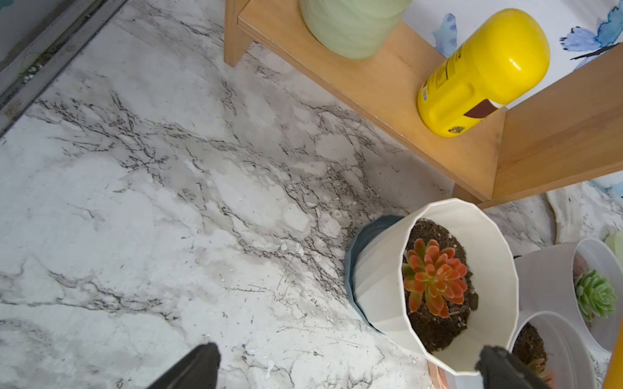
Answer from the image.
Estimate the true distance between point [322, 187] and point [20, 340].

Around 10.9 inches.

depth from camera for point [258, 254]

Maybe 11.9 inches.

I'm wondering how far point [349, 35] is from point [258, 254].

Straight line: 8.9 inches.

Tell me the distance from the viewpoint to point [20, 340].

It's 9.3 inches away.

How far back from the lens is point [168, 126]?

It's 12.1 inches away.

